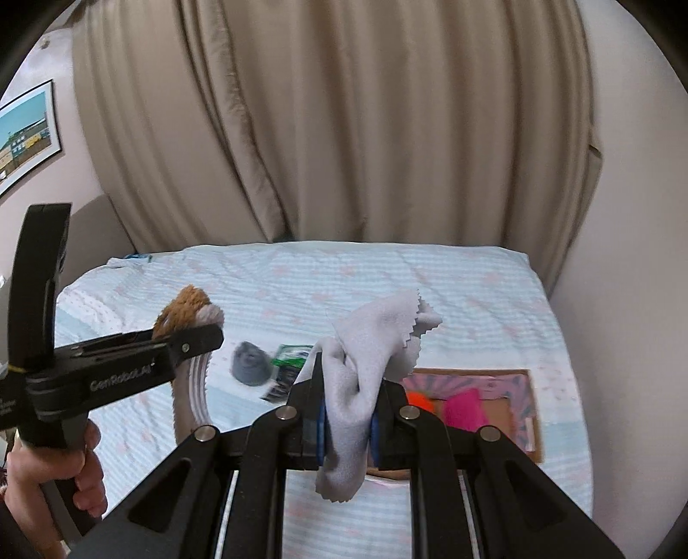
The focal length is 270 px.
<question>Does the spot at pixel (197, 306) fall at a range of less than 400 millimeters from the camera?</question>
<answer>yep</answer>
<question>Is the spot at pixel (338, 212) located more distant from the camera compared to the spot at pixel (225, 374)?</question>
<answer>yep</answer>
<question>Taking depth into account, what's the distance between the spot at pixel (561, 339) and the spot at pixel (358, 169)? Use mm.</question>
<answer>760</answer>
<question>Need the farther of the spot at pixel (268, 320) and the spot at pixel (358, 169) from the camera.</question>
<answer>spot at pixel (358, 169)</answer>
